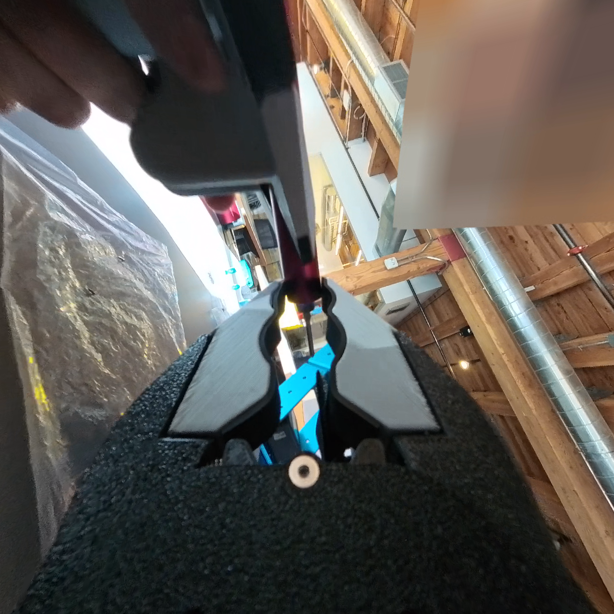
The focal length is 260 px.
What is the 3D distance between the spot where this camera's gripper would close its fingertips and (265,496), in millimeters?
116

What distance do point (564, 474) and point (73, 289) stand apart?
11.750ft

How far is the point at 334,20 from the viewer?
12.418 ft

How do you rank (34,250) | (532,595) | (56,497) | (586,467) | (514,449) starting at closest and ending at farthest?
(532,595)
(56,497)
(34,250)
(586,467)
(514,449)

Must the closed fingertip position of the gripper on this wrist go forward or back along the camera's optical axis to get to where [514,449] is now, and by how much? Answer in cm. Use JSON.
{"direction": "forward", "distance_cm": 362.4}

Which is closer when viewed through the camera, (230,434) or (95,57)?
(230,434)

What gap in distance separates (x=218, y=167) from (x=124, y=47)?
5.1 centimetres

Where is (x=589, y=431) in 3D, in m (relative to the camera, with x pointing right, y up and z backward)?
(2.227, -0.982, -2.031)

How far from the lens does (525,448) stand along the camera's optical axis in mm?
3571

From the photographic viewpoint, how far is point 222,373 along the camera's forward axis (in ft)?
0.256

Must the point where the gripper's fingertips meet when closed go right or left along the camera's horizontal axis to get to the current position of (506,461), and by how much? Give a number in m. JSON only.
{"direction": "right", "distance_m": 0.045}

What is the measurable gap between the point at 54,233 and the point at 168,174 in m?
0.127

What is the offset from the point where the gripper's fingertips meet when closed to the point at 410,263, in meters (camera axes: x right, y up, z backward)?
(1.203, 0.497, -2.851)

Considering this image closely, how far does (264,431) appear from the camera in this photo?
74mm

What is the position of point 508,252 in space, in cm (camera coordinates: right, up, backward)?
(231.4, 62.7, -296.1)

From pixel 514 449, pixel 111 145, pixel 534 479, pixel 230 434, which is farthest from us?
pixel 514 449

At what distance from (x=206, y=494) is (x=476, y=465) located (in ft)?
0.185

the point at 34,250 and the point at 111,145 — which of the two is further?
the point at 111,145

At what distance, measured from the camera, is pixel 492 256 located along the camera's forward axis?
2.532 m

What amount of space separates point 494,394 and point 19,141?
462.9cm

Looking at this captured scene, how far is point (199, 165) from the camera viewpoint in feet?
0.301

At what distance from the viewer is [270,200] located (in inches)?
5.24

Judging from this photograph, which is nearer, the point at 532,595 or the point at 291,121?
the point at 532,595

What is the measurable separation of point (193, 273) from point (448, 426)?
388 millimetres

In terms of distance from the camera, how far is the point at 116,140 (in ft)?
0.907

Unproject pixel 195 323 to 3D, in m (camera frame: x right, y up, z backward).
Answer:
(-0.145, -0.021, -0.335)

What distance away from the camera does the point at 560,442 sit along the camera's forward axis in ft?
7.742
